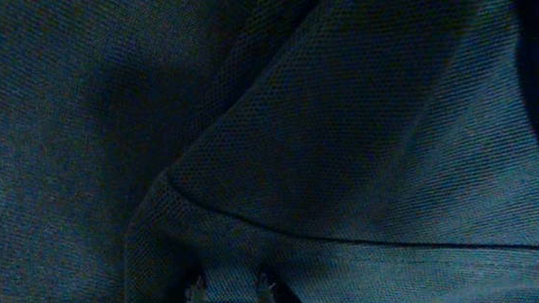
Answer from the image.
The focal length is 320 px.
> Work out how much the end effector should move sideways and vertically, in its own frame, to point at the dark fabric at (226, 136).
0.1 cm to the left / 4.4 cm up
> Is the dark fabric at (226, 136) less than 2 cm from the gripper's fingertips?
no
